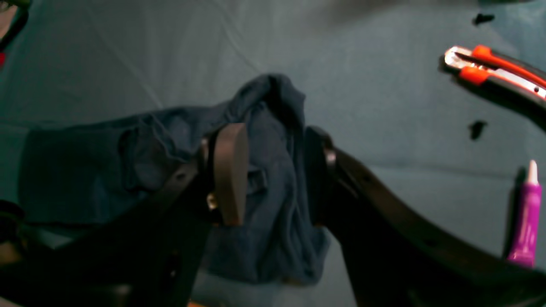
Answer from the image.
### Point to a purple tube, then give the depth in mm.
<527, 217>, 170 millimetres

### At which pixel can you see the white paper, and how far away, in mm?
White paper not found

